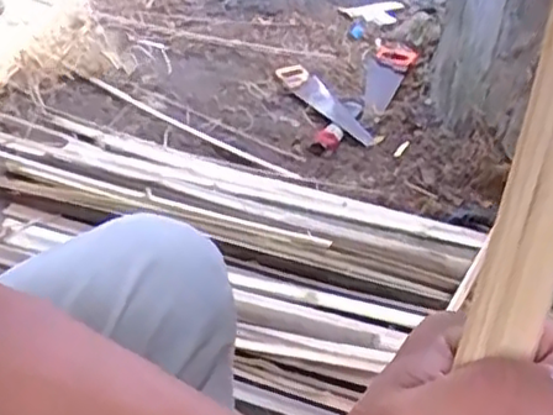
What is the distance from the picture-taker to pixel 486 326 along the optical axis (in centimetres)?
24.2

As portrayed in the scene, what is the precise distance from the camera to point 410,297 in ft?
3.936

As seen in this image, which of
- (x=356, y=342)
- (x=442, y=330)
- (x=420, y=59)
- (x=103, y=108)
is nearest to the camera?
(x=442, y=330)

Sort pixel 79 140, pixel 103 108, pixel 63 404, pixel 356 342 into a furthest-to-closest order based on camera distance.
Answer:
1. pixel 103 108
2. pixel 79 140
3. pixel 356 342
4. pixel 63 404

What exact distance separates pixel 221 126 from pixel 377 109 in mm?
419

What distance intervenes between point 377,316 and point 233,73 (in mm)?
1045

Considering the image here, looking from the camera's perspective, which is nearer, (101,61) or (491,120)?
(491,120)

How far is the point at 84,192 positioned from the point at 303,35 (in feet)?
3.873

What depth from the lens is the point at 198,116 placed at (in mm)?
1799

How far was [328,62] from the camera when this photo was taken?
223.3 cm

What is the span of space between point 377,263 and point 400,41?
4.261 ft

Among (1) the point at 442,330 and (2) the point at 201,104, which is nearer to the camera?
(1) the point at 442,330

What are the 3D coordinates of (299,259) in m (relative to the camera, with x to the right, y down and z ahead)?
(0.037, 0.086, 1.257)

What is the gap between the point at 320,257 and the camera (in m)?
1.254

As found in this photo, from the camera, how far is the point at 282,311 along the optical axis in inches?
46.27

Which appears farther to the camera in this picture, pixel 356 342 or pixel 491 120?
pixel 491 120

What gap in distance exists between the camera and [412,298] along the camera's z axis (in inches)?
47.24

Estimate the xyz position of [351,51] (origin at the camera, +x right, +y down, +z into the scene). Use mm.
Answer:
(221, -463, 2279)

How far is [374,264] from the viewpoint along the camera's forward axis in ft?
4.102

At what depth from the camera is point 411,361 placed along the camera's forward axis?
0.860ft

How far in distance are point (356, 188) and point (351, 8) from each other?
3.864ft

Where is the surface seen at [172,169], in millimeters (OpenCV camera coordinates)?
(-196, -71, 1460)

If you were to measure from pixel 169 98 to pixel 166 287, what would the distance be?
1.454 m
